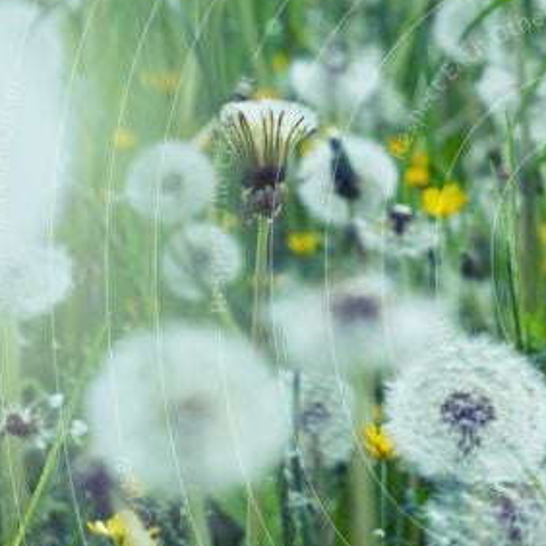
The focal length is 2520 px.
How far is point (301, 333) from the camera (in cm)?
66.1
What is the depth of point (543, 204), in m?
0.712
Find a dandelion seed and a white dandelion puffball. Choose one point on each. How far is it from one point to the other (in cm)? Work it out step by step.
Dandelion seed: pixel (188, 411), depth ≈ 64.5 cm
White dandelion puffball: pixel (523, 523), depth ≈ 62.0 cm
Offset in the image plane ≈ 9.0 cm
Depth offset = 64.5 − 62.0 = 2.5 cm
Straight-line distance = √(offset in the image plane² + depth offset²) = √(9.0² + 2.5²) = 9.3 cm
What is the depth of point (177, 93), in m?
0.704
